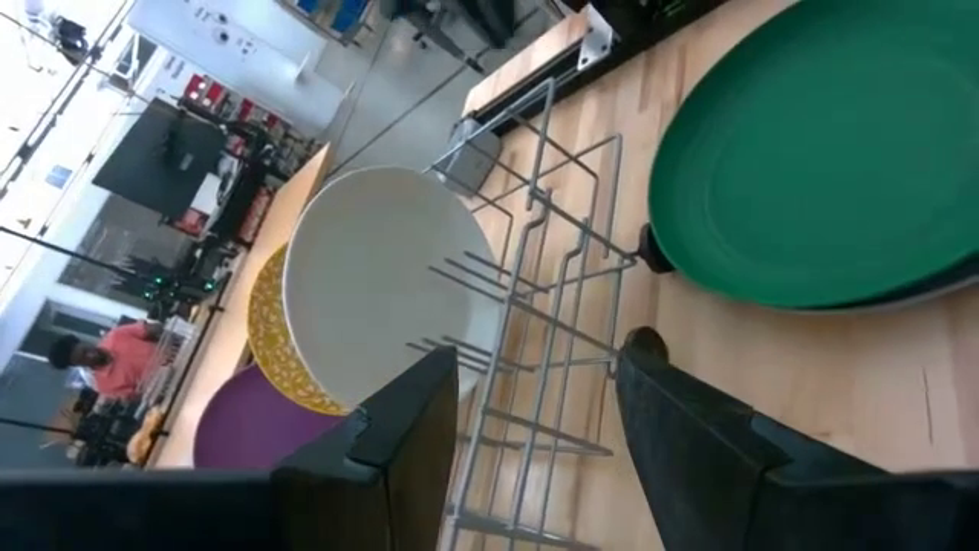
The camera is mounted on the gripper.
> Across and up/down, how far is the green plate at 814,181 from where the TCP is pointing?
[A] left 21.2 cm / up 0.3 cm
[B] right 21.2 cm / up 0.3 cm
B
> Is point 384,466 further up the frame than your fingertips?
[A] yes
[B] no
B
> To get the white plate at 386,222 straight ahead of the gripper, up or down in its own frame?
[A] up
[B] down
B
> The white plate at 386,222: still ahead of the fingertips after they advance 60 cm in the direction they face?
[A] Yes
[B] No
B
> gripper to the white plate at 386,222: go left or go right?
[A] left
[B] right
A
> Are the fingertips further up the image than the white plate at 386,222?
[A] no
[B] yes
A
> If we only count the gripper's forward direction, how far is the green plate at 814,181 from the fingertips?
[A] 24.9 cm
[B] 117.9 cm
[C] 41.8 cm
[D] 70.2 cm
A
